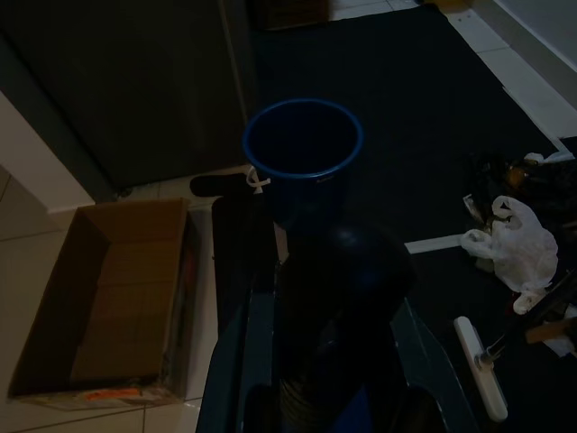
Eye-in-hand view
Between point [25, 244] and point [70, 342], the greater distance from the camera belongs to point [25, 244].
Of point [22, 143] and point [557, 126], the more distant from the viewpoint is point [557, 126].
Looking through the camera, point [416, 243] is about 95cm away.
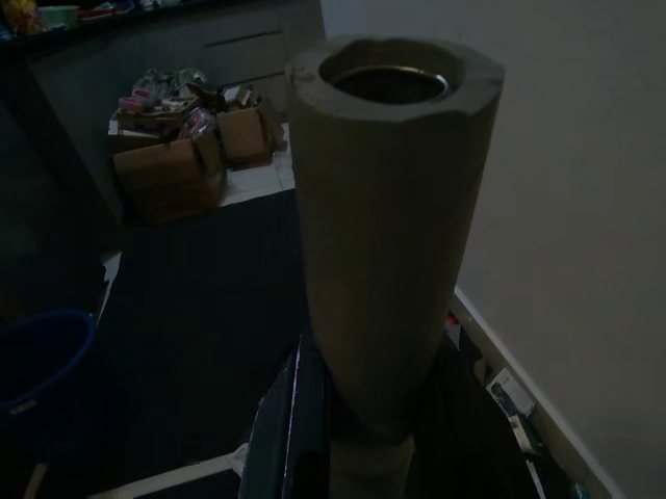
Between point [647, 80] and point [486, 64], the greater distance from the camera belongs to point [647, 80].
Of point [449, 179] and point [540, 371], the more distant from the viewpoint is point [540, 371].
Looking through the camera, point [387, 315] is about 6cm away.
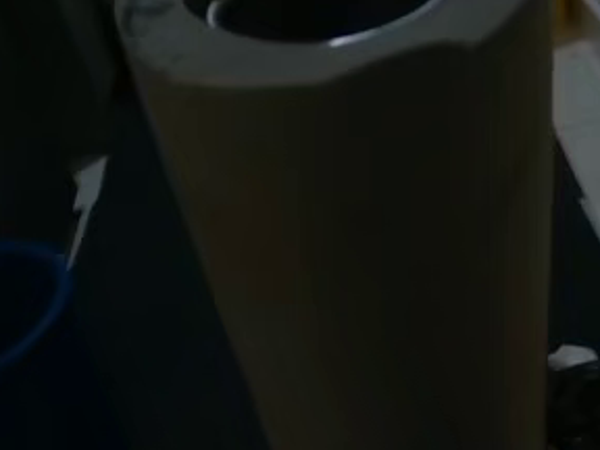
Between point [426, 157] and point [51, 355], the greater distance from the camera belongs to point [51, 355].
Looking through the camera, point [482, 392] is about 6cm away.
